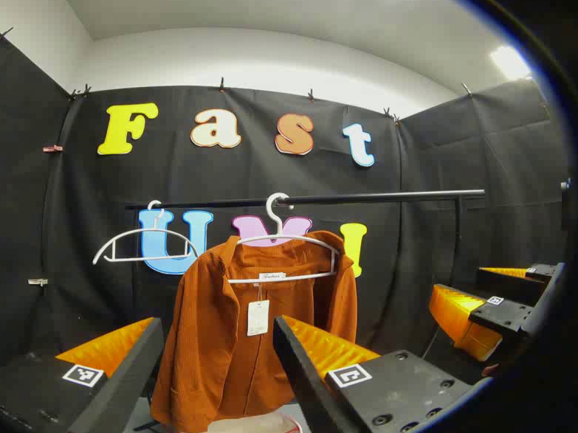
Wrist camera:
If you measured straight from the black rail at pixel (x=308, y=199) to pixel (x=188, y=333) with a ruler, what would you get? Answer: 0.375 m
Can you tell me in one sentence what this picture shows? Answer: A rust-orange garment hangs beside an empty hanger on a dark rail, in front of black cloth decorated with colorful letters, with orange and black gripper fingers in the foreground.
Is pixel (x=210, y=172) nearer to the point the photo was taken from than the black rail at pixel (x=308, y=199)? Reply YES or NO. Answer: NO
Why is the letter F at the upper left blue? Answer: The letter F is actually yellow, not blue.
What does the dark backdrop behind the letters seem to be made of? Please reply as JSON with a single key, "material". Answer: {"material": "fabric"}
